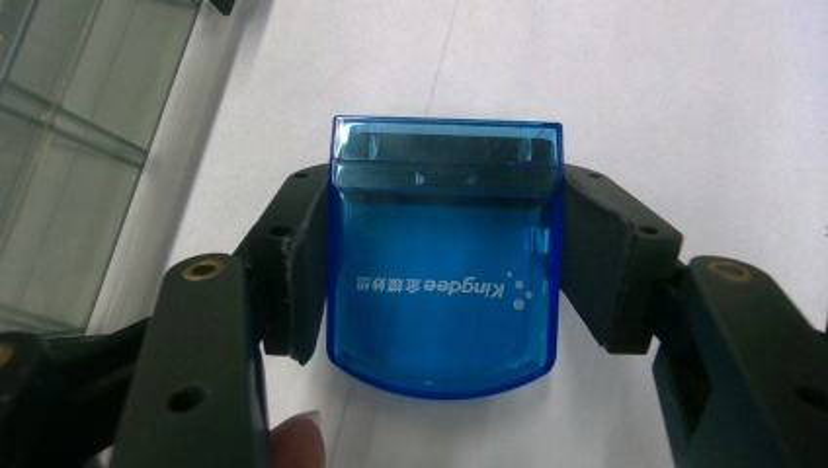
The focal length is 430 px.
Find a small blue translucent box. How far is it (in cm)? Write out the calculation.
Pixel: (446, 203)
Opposite edges: (439, 397), (448, 120)
Span in pixels = √((448 - 439)² + (397 - 120)²) = 277 px
Real span ≈ 5.5 cm
Distance from the camera = focal length × real span / span in pixels = 430 × 5.5 / 277 = 8.5 cm
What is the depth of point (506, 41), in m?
0.118
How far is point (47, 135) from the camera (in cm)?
11.0
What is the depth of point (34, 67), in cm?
11.5
